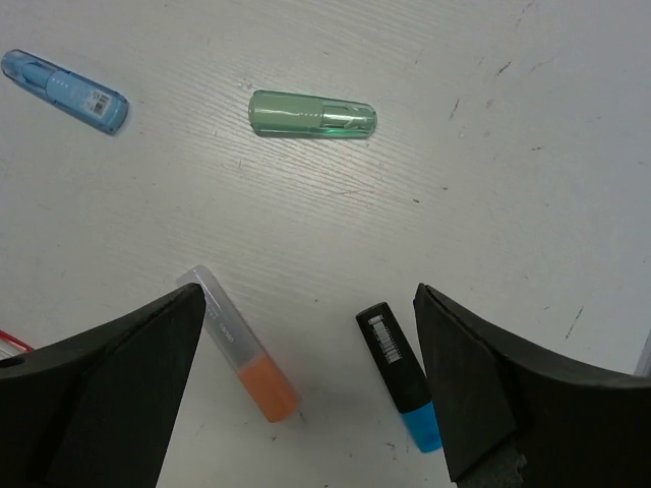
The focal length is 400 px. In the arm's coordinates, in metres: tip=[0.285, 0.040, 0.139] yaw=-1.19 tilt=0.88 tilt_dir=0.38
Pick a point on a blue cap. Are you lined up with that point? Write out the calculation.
Blue cap: pixel (422, 428)
Going straight down, the gripper lands at: (315, 272)
Gap right in the picture ≈ 0.073 m
Gap up in the picture ≈ -0.105 m
Picture right, in the arm's axes = (cos(yaw), sin(yaw)) = (cos(-1.19), sin(-1.19)) = (0.372, -0.928)
Picture up, in the arm's axes = (-sin(yaw), cos(yaw)) = (0.928, 0.372)
Move = gap right × picture right + gap up × picture up = 0.073 × (0.372, -0.928) + (-0.105) × (0.928, 0.372) = (-0.070, -0.107) m
Goal = tip + move = (0.285, 0.040) + (-0.070, -0.107) = (0.215, -0.067) m
Length of the move = √((-0.070)² + (-0.107)²) = 0.128 m
Lined up (within 0.02 m)? 0.128 ≥ 0.02, so no
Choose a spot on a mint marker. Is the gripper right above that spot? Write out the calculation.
Mint marker: pixel (312, 114)
Going straight down, the gripper lands at: (315, 272)
Gap right in the picture ≈ -0.003 m
Gap up in the picture ≈ 0.106 m
Picture right, in the arm's axes = (cos(yaw), sin(yaw)) = (cos(-1.19), sin(-1.19)) = (0.372, -0.928)
Picture up, in the arm's axes = (-sin(yaw), cos(yaw)) = (0.928, 0.372)
Move = gap right × picture right + gap up × picture up = -0.003 × (0.372, -0.928) + 0.106 × (0.928, 0.372) = (0.097, 0.042) m
Goal = tip + move = (0.285, 0.040) + (0.097, 0.042) = (0.382, 0.082) m
Length of the move = √(0.097² + 0.042²) = 0.106 m
Lined up (within 0.02 m)? 0.106 ≥ 0.02, so no
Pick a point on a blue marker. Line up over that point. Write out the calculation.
Blue marker: pixel (63, 93)
Going straight down, the gripper lands at: (315, 272)
Gap right in the picture ≈ -0.168 m
Gap up in the picture ≈ 0.118 m
Picture right, in the arm's axes = (cos(yaw), sin(yaw)) = (cos(-1.19), sin(-1.19)) = (0.372, -0.928)
Picture up, in the arm's axes = (-sin(yaw), cos(yaw)) = (0.928, 0.372)
Move = gap right × picture right + gap up × picture up = -0.168 × (0.372, -0.928) + 0.118 × (0.928, 0.372) = (0.047, 0.200) m
Goal = tip + move = (0.285, 0.040) + (0.047, 0.200) = (0.332, 0.240) m
Length of the move = √(0.047² + 0.200²) = 0.205 m
Already lined up (within 0.02 m)? 0.205 ≥ 0.02, so no
